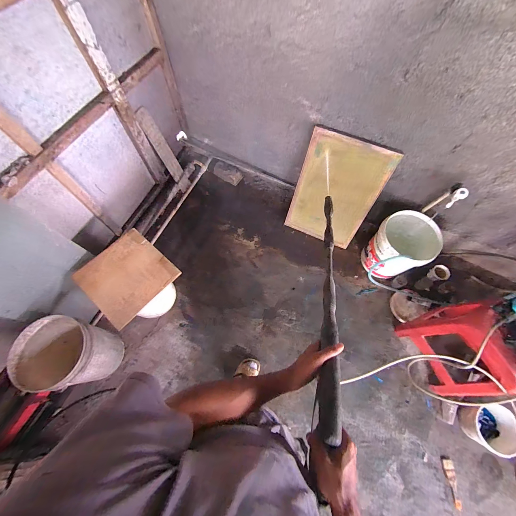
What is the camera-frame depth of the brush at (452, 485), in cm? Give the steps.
Opposite edges: (444, 455), (461, 511)
Real span across the line of sight ~ 27.4 cm
Apparent span = sqrt((461 - 444)**2 + (511 - 455)**2) = 59 px
Focal length ~ 240 px
Depth = focal length * real span / apparent span = 240 * 27.4 / 59 = 111.5 cm
